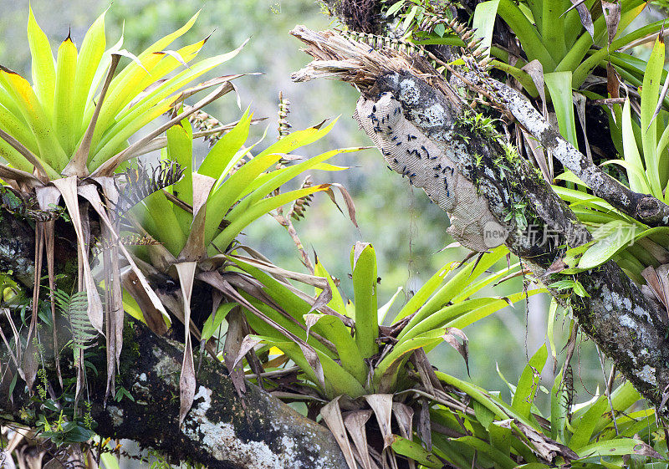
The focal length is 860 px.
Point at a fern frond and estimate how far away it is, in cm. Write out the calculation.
Pixel: (76, 317)
Edges: (62, 290), (88, 346)
Span in the image = sqrt((88 - 62)^2 + (346 - 290)^2) = 62 px
True span ≈ 9.4 cm
Distance from the camera = focal length * true span / span in the image = 860 * 9.4 / 62 = 130.4 cm
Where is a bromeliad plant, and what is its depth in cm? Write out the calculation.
Pixel: (210, 219)
Edges: (142, 319), (315, 126)
Span in the image = sqrt((315 - 142)^2 + (319 - 126)^2) = 259 px
True span ≈ 45.8 cm
Distance from the camera = focal length * true span / span in the image = 860 * 45.8 / 259 = 152.1 cm
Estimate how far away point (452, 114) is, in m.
1.324
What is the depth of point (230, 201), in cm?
153.4
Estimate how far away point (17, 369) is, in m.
1.327
